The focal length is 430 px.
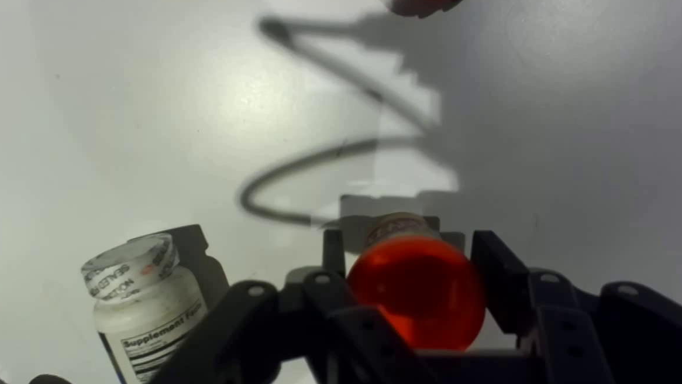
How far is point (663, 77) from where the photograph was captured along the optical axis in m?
0.180

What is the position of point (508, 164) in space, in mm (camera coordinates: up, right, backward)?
(12, 75, -194)

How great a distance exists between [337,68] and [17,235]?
0.187 m

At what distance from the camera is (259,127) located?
7.77 inches

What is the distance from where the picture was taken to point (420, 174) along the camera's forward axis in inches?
7.79

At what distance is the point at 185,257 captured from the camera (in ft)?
0.712

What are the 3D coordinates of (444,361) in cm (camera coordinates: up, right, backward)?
(-3.7, 2.3, -9.4)

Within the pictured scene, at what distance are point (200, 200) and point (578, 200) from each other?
176 mm

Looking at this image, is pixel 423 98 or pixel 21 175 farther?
pixel 21 175

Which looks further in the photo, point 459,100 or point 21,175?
point 21,175

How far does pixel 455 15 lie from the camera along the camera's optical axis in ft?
0.588

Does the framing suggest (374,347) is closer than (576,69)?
Yes

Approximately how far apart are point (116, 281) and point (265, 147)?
8.5 cm

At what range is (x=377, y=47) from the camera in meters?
0.184

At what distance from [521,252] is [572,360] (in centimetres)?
12.6

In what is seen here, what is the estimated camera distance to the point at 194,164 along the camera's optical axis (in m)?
0.204

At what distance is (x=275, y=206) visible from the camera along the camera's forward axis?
0.207m

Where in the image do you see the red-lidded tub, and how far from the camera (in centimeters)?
(418, 294), 15.2 centimeters
